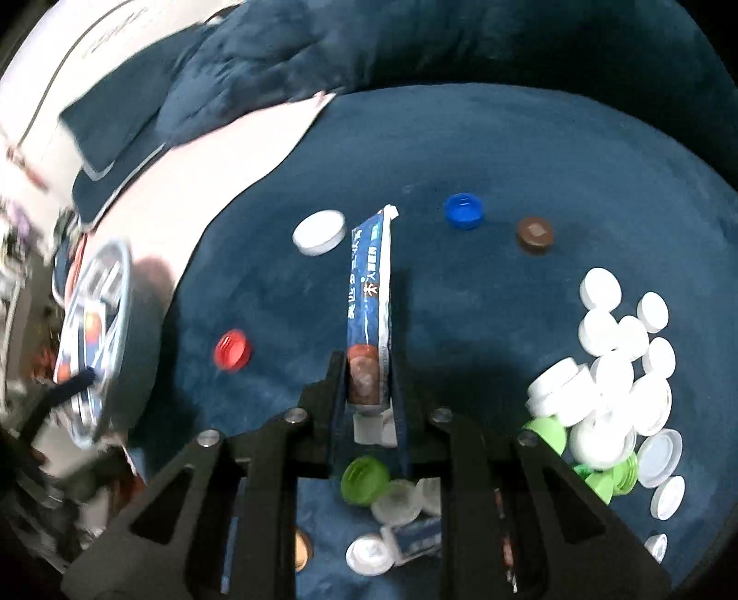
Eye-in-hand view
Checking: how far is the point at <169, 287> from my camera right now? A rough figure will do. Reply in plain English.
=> Looks like 26 centimeters.
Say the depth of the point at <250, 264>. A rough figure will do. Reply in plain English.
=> Maybe 24 centimeters.
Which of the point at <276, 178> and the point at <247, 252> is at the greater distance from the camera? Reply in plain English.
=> Probably the point at <276, 178>.
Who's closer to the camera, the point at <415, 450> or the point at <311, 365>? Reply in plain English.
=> The nearer one is the point at <415, 450>.
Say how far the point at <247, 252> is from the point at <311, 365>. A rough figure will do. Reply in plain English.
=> About 13 centimeters.
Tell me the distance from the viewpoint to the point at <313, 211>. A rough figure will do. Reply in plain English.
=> The depth is 24 centimeters.
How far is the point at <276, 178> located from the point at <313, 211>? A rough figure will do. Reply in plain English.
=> roughly 9 centimeters
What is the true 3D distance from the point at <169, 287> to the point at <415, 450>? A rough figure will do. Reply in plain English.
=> About 31 centimeters.
